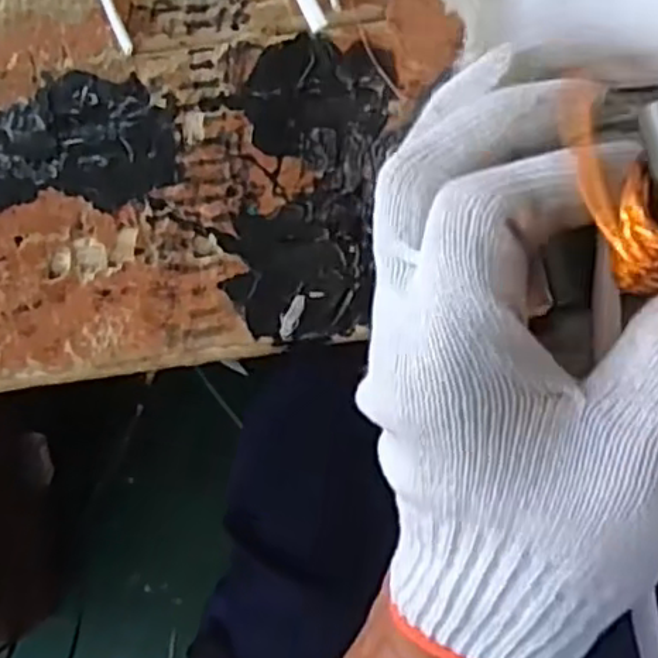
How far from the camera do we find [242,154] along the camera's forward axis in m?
0.375

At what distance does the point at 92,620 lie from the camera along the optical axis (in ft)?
3.664

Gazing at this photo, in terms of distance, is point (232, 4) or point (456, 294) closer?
point (456, 294)

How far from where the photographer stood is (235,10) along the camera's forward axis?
38.9cm

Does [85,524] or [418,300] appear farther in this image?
[85,524]

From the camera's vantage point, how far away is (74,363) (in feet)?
1.195

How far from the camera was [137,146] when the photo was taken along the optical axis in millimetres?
378

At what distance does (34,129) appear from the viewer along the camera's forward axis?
380 millimetres

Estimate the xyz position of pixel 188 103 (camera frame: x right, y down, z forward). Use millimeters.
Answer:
(-69, -110, 381)

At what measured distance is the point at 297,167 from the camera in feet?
1.224

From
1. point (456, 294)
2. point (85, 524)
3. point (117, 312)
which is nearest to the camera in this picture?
point (456, 294)

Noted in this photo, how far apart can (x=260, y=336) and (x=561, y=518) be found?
0.185 meters

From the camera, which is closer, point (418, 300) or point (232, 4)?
point (418, 300)

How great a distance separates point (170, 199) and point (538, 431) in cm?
22.5

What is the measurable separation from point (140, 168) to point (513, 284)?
22.9cm

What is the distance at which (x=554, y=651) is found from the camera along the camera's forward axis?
0.225 m

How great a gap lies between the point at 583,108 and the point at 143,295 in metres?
0.229

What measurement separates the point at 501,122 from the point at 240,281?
0.181 m

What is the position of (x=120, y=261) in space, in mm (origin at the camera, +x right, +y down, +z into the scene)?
(-96, -32, 372)

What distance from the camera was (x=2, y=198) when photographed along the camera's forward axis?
0.374 metres

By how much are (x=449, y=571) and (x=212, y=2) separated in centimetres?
29.5

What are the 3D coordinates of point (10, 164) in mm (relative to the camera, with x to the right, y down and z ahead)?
(-153, -79, 377)

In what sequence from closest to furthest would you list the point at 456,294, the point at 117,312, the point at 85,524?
the point at 456,294 → the point at 117,312 → the point at 85,524
